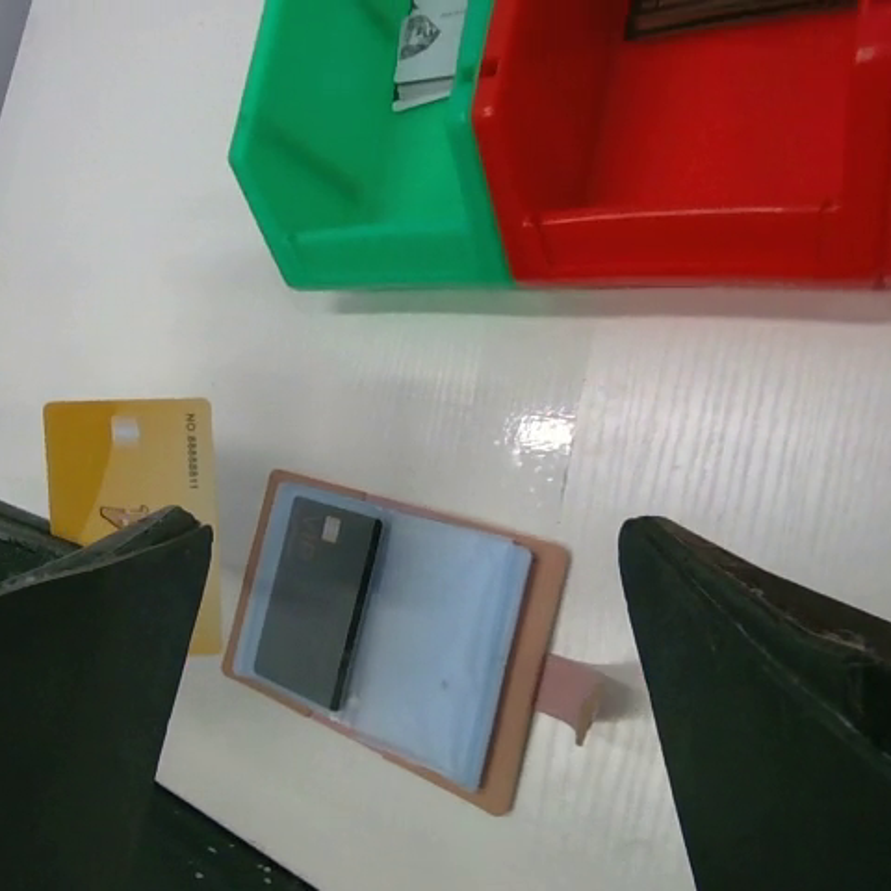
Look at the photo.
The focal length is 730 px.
Which way, right or left, would the black credit card at (x=329, y=546) travel in the picture if someone kicked it straight at the gold-tan card at (x=132, y=459)?
Answer: left
Approaching the gold-tan card at (x=132, y=459) to sweep it apart from the black credit card at (x=329, y=546): come at it from the right or left, in camera terms?
Answer: right
